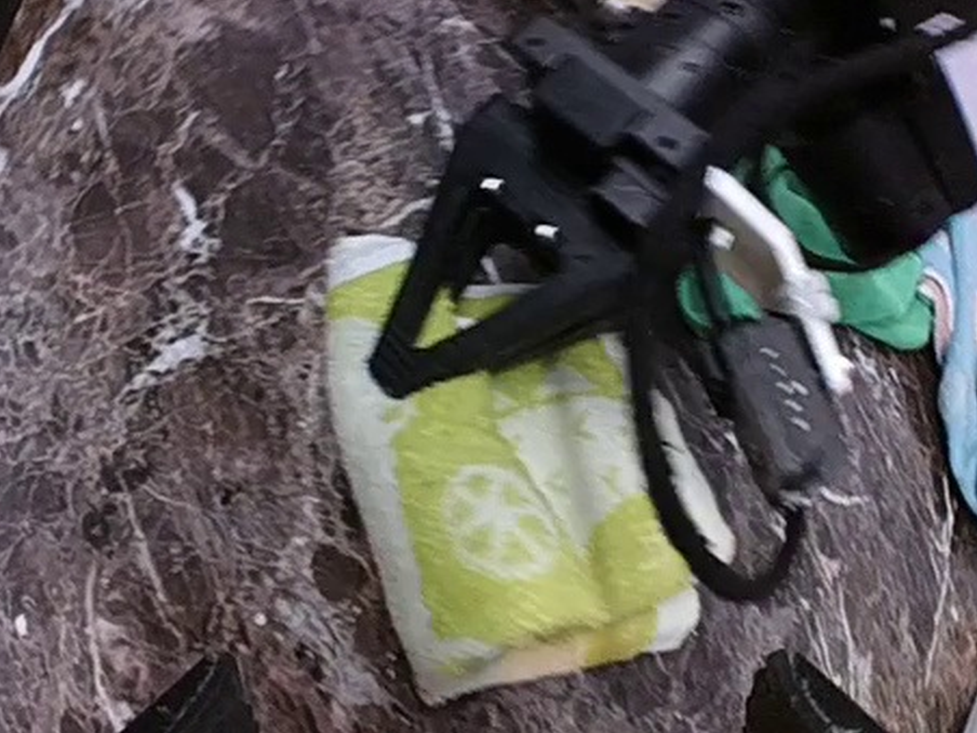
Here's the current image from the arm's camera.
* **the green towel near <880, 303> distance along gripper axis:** 11.7 inches
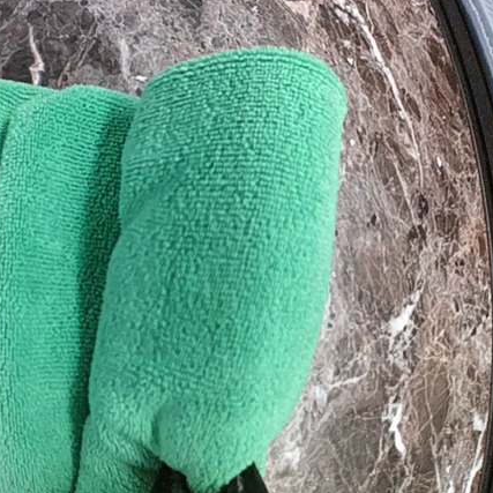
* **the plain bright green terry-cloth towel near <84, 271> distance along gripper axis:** 1.2 inches
